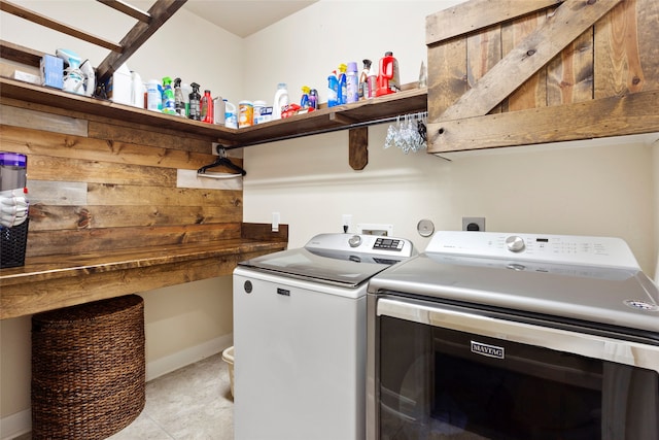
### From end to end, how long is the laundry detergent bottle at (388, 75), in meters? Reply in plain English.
In the real world, the longest dimension of the laundry detergent bottle at (388, 75) is about 0.24 m.

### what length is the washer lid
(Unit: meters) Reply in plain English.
The maximum extent of the washer lid is roughly 0.77 m.

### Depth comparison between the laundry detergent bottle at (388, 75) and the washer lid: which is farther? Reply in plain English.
From the camera's viewpoint, the farther of the laundry detergent bottle at (388, 75) and the washer lid is the laundry detergent bottle.

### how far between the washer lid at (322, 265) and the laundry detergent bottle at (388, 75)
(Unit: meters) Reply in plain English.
Between the washer lid at (322, 265) and the laundry detergent bottle at (388, 75), the distance is 1.13 m.

